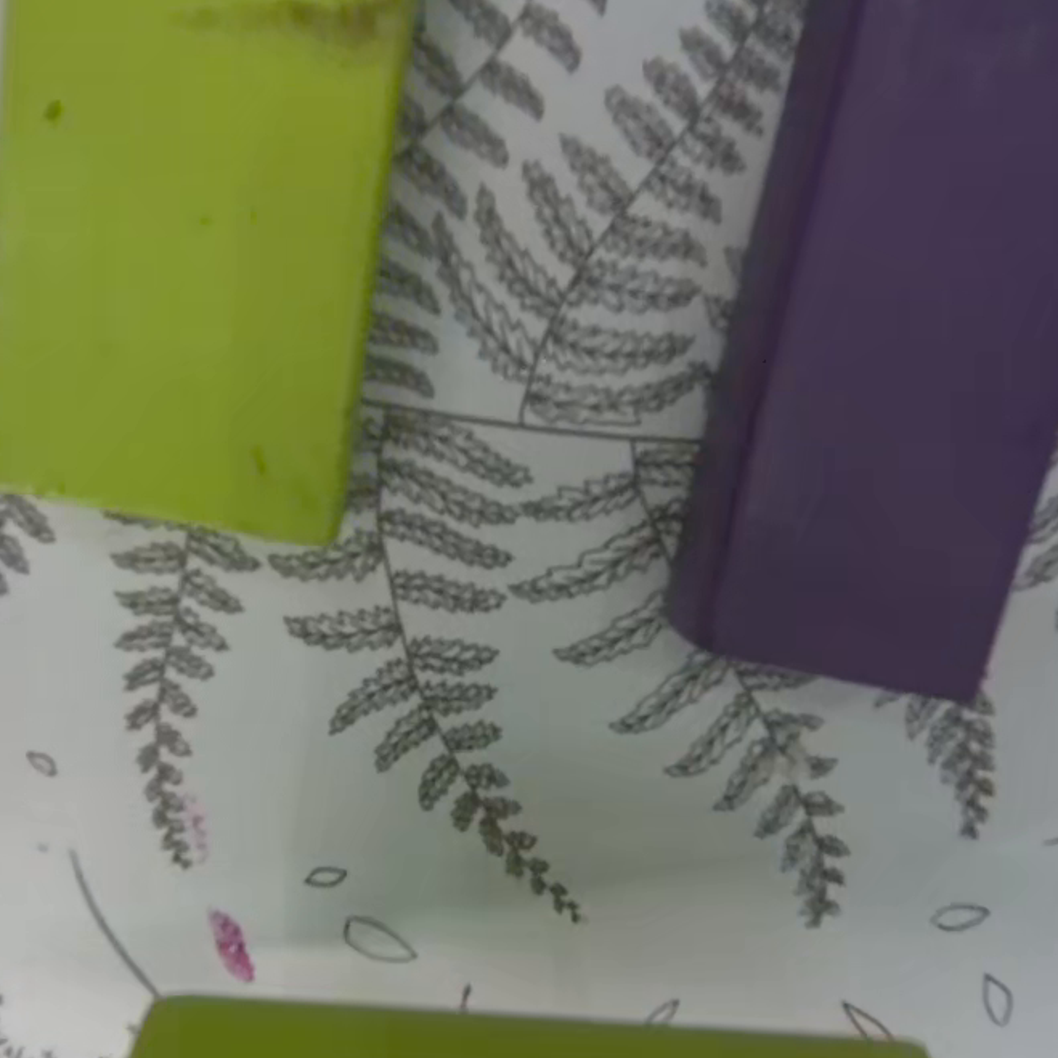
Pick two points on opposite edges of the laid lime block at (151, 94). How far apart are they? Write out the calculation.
Physical size ~ 3.0 cm
Endpoints: (1, 83), (396, 113)
Size in the image = sqrt((396 - 1)**2 + (113 - 83)**2) = 396 px
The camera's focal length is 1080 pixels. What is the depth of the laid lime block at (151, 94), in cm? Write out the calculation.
Distance from the camera = focal length * physical size / size in the image = 1080 * 3.0 / 396 = 8.2 cm
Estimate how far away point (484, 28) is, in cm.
9.7
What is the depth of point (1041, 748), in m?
0.12
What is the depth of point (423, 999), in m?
0.12
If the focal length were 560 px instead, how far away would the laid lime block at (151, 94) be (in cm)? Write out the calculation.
Distance from the camera = focal length * physical size / size in the image = 560 * 3.0 / 396 = 4.2 cm
